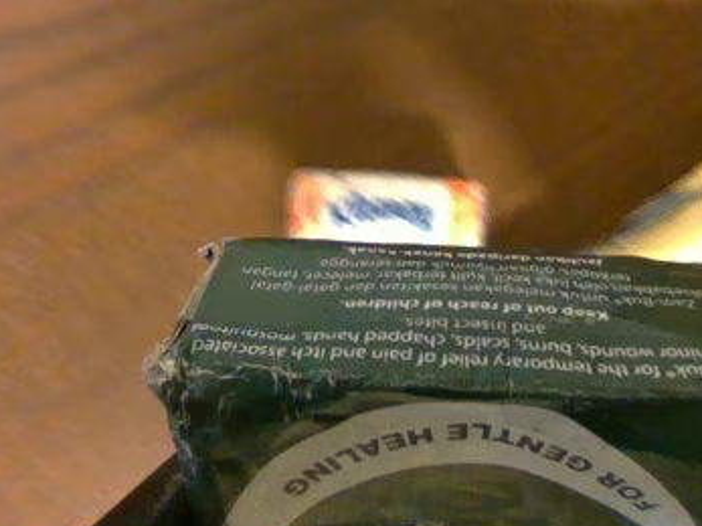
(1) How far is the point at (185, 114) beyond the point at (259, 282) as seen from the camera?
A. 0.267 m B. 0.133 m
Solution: B.
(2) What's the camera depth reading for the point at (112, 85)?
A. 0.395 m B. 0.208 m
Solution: B.
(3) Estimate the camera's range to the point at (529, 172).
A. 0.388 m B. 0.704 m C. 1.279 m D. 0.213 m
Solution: D.
